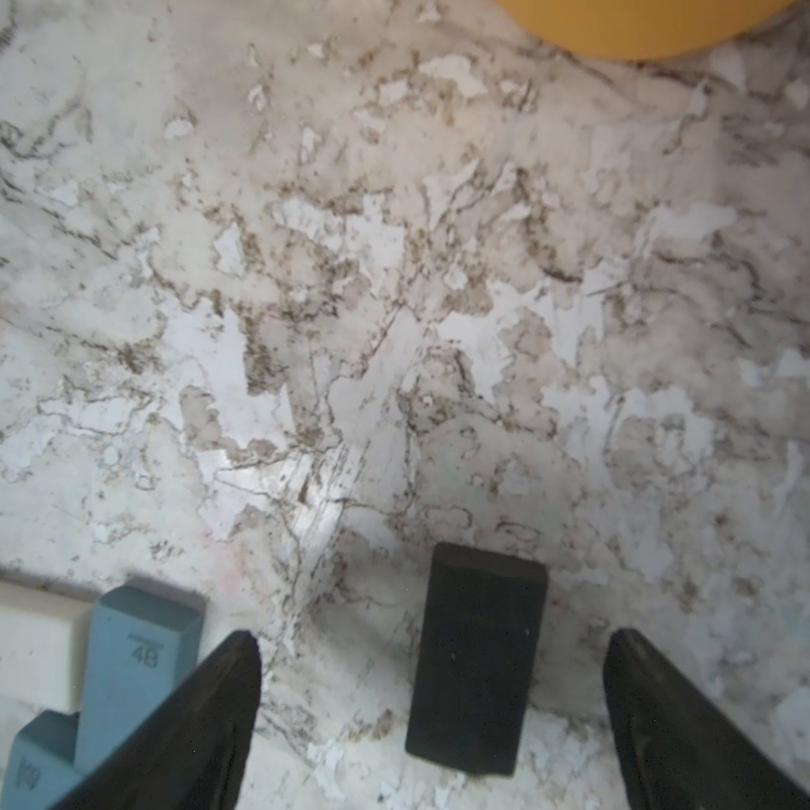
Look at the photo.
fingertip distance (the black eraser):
0.5 inches.
